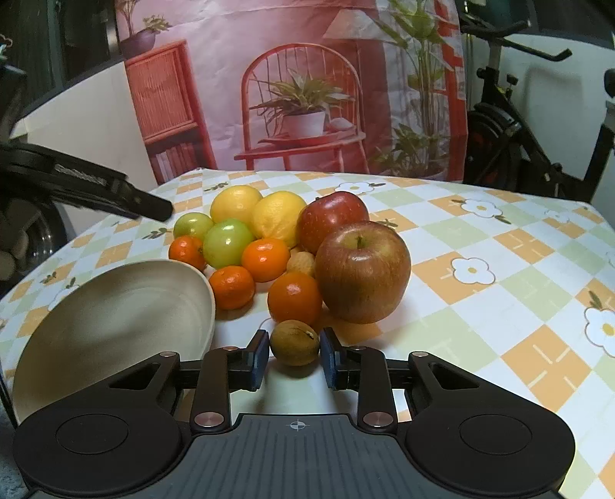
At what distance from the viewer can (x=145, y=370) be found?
7.8 centimetres

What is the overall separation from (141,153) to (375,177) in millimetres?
1029

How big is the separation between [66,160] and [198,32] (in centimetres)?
83.3

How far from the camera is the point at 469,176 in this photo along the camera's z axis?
112.0 cm

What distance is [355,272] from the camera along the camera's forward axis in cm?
15.8

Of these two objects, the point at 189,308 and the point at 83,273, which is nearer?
the point at 189,308

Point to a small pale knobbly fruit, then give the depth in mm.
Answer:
(302, 263), 217 mm

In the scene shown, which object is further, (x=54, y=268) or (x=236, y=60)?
(x=236, y=60)

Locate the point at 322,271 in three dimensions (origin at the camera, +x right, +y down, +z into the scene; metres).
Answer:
(0.017, 0.002, 0.175)

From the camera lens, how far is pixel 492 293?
0.18 meters

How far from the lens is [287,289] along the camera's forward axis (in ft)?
0.60

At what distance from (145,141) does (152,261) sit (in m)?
0.73

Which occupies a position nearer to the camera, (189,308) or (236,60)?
(189,308)

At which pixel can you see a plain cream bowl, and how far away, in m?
(115, 307), 0.232 m

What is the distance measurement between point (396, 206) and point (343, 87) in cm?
71.9

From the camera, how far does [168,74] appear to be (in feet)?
2.17

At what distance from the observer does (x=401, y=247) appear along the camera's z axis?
0.527ft

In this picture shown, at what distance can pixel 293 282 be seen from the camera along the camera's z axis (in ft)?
0.60

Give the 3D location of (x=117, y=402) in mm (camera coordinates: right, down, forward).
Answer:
(-44, 33, 56)

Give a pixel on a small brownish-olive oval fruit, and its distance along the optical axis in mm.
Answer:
(295,342), 134 mm
